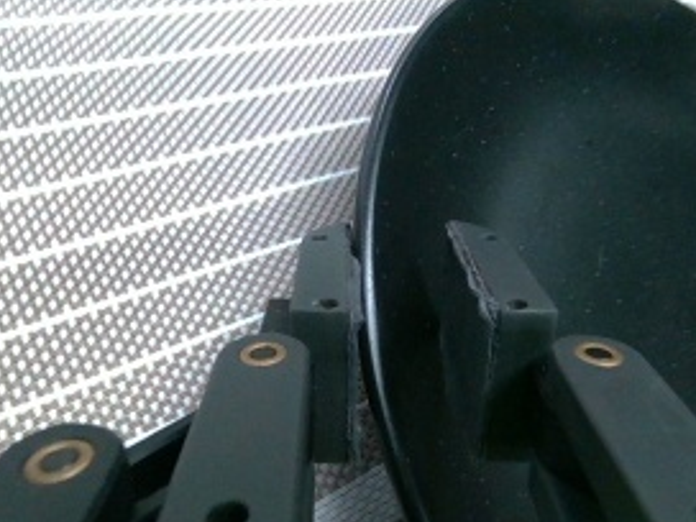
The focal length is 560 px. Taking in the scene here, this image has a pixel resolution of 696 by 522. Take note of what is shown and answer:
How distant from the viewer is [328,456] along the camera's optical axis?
0.080m

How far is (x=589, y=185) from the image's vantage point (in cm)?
16.0

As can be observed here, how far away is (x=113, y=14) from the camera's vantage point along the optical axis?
126mm

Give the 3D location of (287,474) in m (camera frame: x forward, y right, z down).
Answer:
(0.055, -0.006, 0.021)

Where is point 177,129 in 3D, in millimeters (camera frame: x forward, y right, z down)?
(121, -37, -28)

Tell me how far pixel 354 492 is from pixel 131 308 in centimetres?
5.5

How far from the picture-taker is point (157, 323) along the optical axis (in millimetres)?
104

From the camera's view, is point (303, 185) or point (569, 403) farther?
point (303, 185)

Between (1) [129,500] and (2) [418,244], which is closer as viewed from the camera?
(1) [129,500]

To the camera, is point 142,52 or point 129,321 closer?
point 129,321

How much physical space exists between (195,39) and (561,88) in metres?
0.101

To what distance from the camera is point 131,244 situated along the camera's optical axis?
4.26 inches

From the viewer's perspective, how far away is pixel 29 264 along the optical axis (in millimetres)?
100

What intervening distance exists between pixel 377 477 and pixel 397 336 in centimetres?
2.8

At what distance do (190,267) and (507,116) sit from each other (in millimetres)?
88

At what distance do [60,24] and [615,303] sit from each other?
0.150 metres

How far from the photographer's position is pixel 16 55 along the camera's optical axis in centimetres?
11.4

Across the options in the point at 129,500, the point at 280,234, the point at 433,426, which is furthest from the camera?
the point at 280,234

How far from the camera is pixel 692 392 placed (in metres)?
0.151

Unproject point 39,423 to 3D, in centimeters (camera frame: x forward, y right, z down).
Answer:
(9.1, -5.1, 2.7)

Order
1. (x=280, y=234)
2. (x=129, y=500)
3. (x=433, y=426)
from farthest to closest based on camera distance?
(x=280, y=234) → (x=433, y=426) → (x=129, y=500)

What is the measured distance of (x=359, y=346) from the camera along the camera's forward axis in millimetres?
81

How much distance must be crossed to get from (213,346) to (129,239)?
2.7 cm
